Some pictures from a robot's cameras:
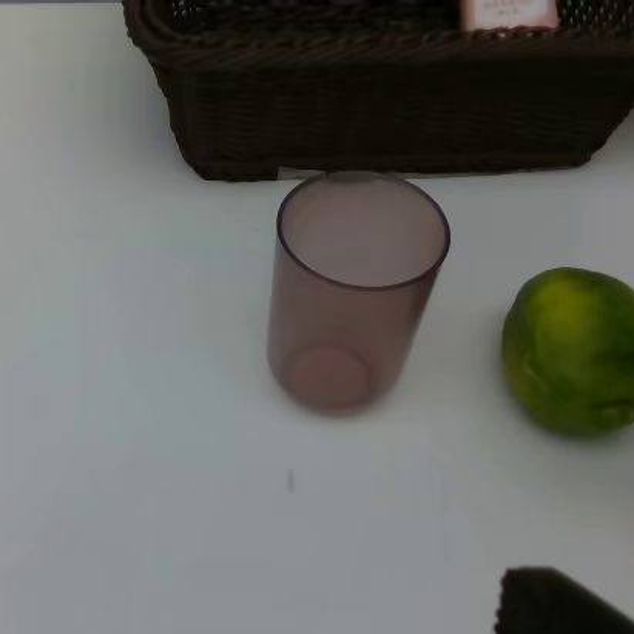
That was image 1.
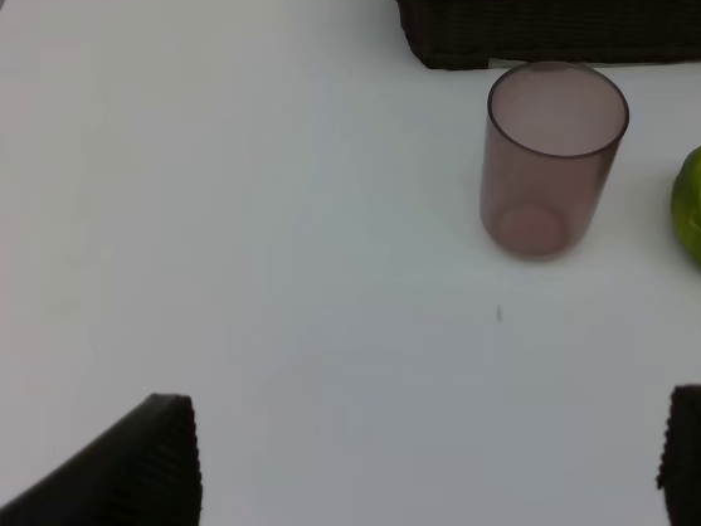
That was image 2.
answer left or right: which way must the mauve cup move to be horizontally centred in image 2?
left
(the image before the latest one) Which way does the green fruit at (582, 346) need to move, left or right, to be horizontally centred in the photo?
left
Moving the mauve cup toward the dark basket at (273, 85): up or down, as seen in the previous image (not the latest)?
up
